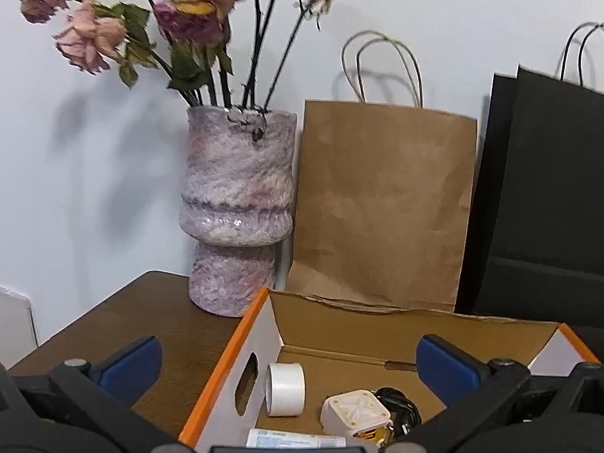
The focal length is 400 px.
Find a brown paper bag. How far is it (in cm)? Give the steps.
Location: (386, 175)
Endpoints: (299, 159), (472, 178)
Size in the image = sqrt((472 - 299)^2 + (178 - 159)^2) = 174 px
True size ≈ 20.4 cm
Distance = focal length * true size / size in the image = 400 * 20.4 / 174 = 46.9 cm
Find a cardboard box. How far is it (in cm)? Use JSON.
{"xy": [347, 347], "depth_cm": 40.1}
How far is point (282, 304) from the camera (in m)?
0.396
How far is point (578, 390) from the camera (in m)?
0.073
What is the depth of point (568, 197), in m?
0.346
